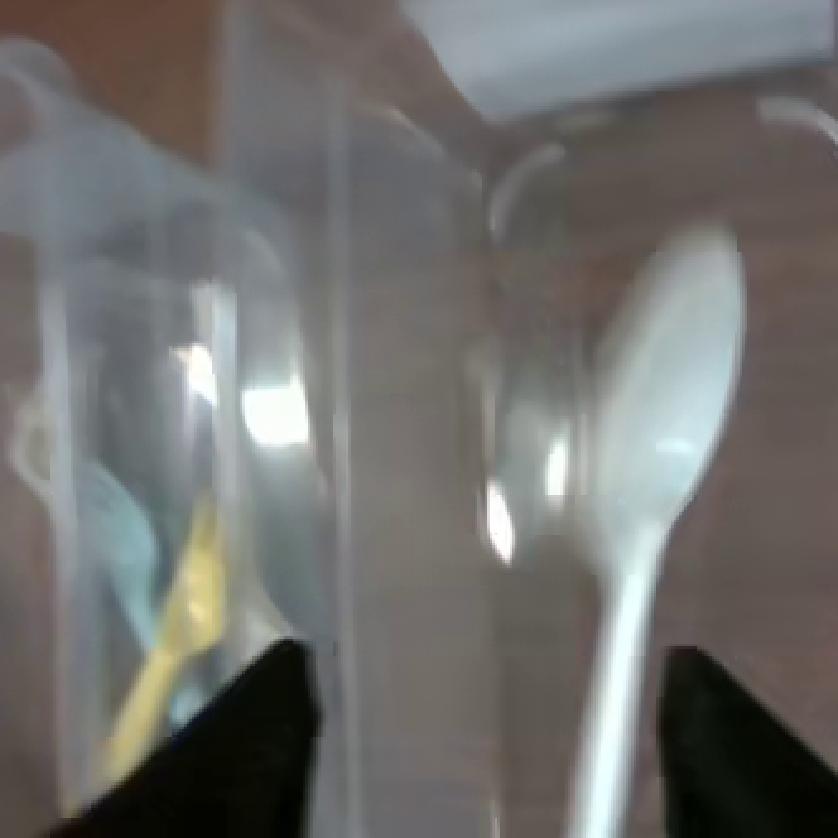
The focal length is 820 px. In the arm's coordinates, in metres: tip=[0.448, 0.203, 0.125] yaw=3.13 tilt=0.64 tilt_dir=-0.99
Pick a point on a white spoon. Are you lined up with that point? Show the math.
White spoon: at (672, 349)
Going straight down, the gripper lands at: (681, 556)
Error right in the image ≈ -0.001 m
Error up in the image ≈ 0.055 m
Image right, in the arm's axes = (cos(yaw), sin(yaw)) = (cos(3.13), sin(3.13)) = (-1.000, 0.012)
Image up, in the arm's axes = (-sin(yaw), cos(yaw)) = (-0.012, -1.000)
Move = error right × image right + error up × image up = -0.001 × (-1.000, 0.012) + 0.055 × (-0.012, -1.000) = (0.000, -0.055) m
Target = tip + move = (0.448, 0.203) + (0.000, -0.055) = (0.448, 0.148) m
Length of the move = √(0.000² + (-0.055)²) = 0.055 m
Lined up (within 0.02 m)? 0.055 ≥ 0.02, so no
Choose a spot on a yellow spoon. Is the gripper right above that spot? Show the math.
Yellow spoon: at (195, 607)
Going straight down, the gripper lands at: (681, 556)
Error right in the image ≈ -0.163 m
Error up in the image ≈ -0.025 m
Image right, in the arm's axes = (cos(yaw), sin(yaw)) = (cos(3.13), sin(3.13)) = (-1.000, 0.012)
Image up, in the arm's axes = (-sin(yaw), cos(yaw)) = (-0.012, -1.000)
Move = error right × image right + error up × image up = -0.163 × (-1.000, 0.012) + (-0.025) × (-0.012, -1.000) = (0.163, 0.023) m
Target = tip + move = (0.448, 0.203) + (0.163, 0.023) = (0.611, 0.226) m
Length of the move = √(0.163² + 0.023²) = 0.165 m
Lined up (within 0.02 m)? 0.165 ≥ 0.02, so no
